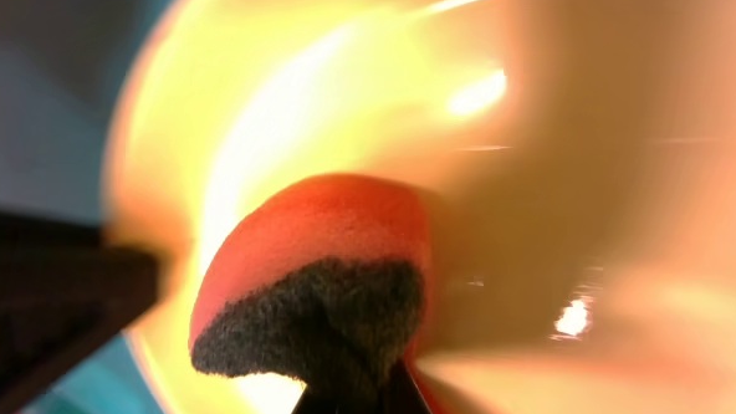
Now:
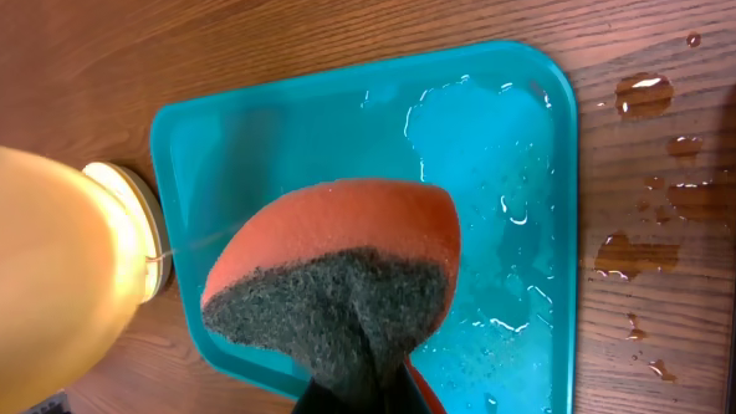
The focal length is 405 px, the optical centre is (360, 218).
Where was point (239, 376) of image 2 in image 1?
out of view
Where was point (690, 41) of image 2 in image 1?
out of view
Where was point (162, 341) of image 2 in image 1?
out of view
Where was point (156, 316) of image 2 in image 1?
out of view
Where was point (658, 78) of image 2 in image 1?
out of view
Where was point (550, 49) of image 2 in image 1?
out of view
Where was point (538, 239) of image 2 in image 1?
out of view
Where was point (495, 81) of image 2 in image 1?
out of view
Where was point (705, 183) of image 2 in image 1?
out of view
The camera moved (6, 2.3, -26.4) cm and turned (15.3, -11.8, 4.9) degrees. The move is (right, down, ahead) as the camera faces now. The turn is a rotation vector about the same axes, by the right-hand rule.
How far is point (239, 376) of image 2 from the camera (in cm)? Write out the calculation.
Same point in image 1: out of view, so can't triangulate
Depth ≈ 45.6 cm
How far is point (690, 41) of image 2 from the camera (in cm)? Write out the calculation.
Same point in image 1: out of view, so can't triangulate
Depth ≈ 19.8 cm
